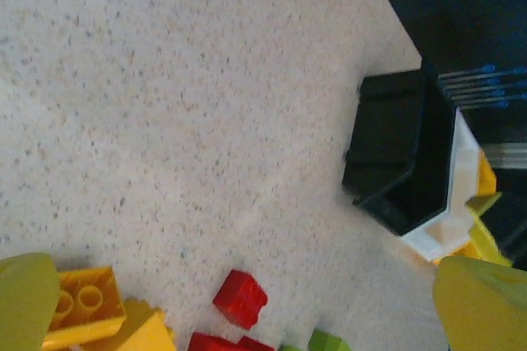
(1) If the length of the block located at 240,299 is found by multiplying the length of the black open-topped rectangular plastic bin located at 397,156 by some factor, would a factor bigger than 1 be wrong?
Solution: Yes
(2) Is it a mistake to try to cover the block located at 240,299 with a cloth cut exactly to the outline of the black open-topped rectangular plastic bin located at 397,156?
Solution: No
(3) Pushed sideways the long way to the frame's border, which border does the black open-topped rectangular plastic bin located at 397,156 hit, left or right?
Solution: Left
